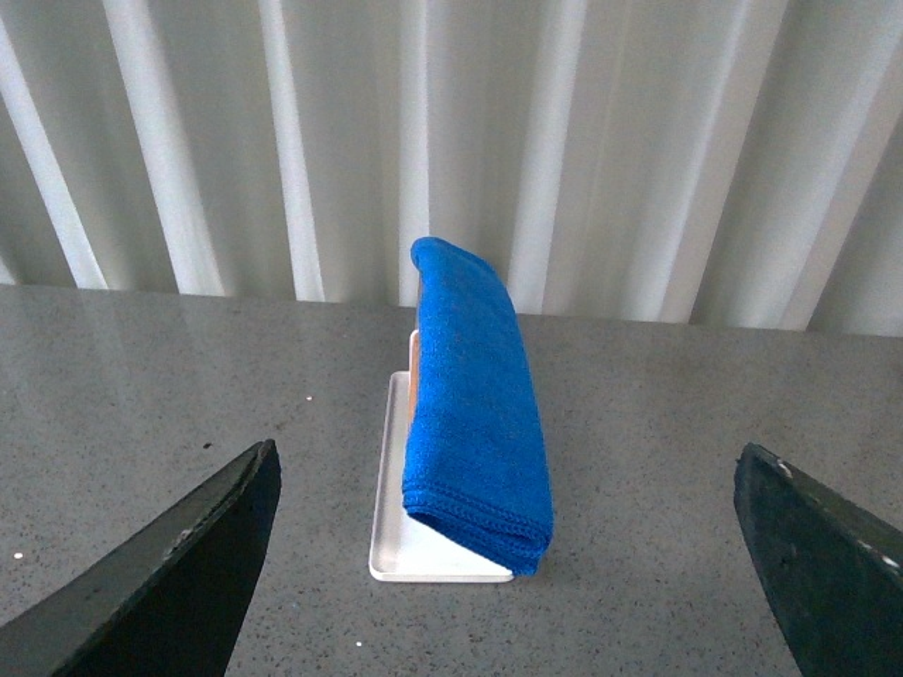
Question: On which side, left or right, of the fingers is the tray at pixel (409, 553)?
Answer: left

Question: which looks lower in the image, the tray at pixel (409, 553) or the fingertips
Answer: the tray at pixel (409, 553)

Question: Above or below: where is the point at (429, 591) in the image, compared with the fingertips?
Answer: below

